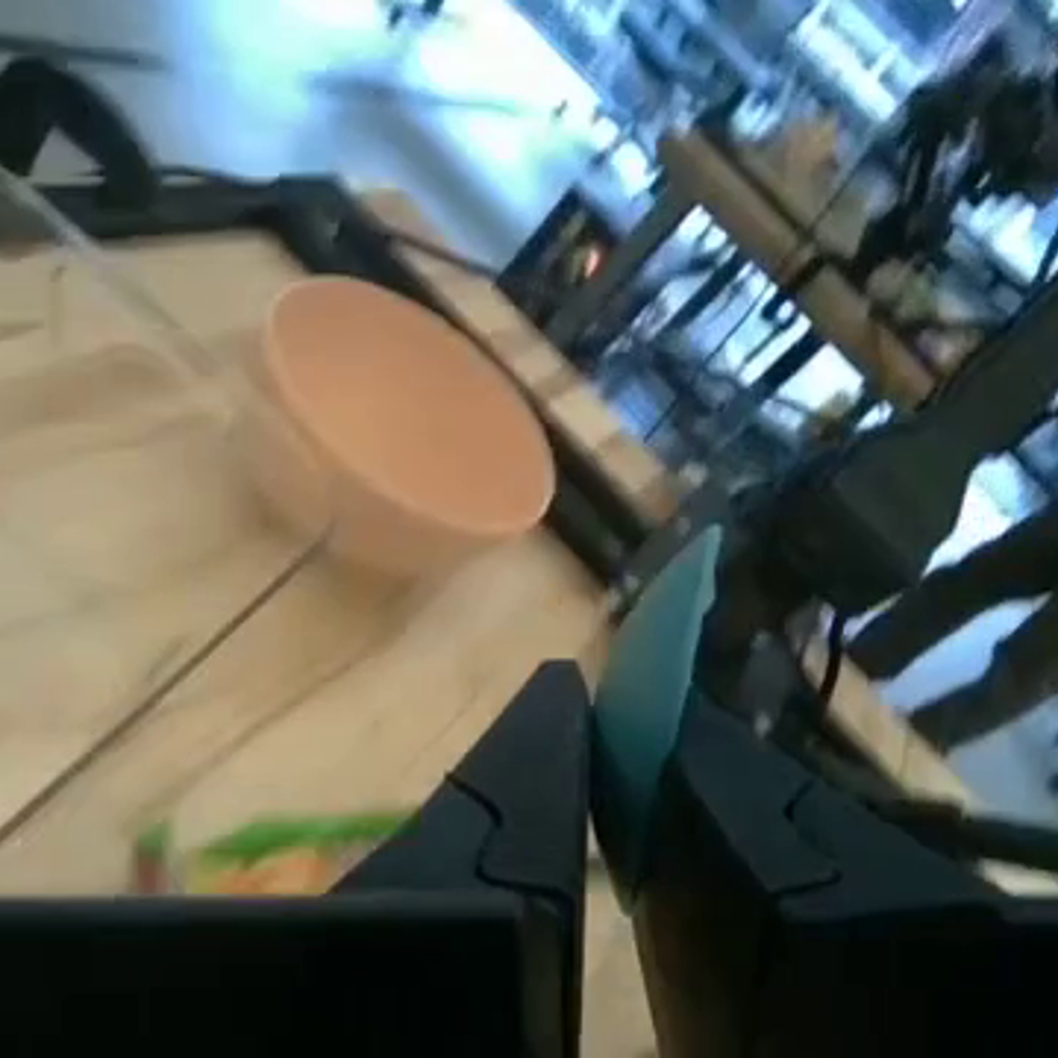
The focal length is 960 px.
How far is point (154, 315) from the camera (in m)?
0.462
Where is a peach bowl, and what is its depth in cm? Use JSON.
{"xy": [404, 436], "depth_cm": 48.1}
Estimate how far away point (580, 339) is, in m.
1.986
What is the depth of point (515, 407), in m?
0.476
